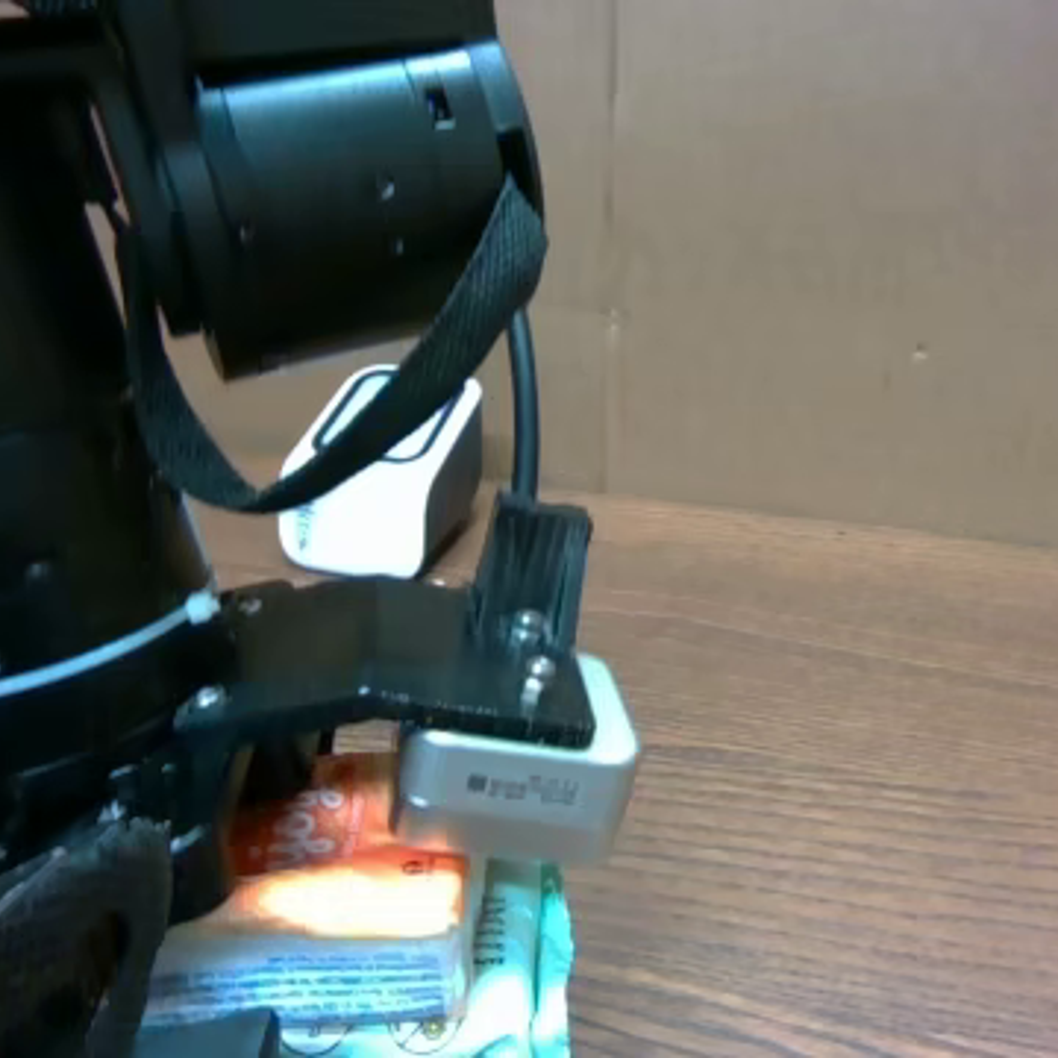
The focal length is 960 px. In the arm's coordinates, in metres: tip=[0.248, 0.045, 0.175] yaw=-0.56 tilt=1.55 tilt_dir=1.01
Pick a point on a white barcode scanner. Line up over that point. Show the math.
White barcode scanner: at (377, 527)
Spot straight below the gripper: below the image
Offset right in the image ≈ -0.131 m
Offset up in the image ≈ 0.396 m
Image right, in the arm's axes = (cos(yaw), sin(yaw)) = (cos(-0.56), sin(-0.56)) = (0.847, -0.531)
Image up, in the arm's axes = (-sin(yaw), cos(yaw)) = (0.531, 0.847)
Move = offset right * image right + offset up * image up = -0.131 * (0.847, -0.531) + 0.396 * (0.531, 0.847) = (0.099, 0.405) m
New position = tip + move = (0.248, 0.045) + (0.099, 0.405) = (0.347, 0.450) m
Length of the move = sqrt(0.099^2 + 0.405^2) = 0.417 m
Lined up to begin with (within 0.02 m)? 0.417 >= 0.02, so no
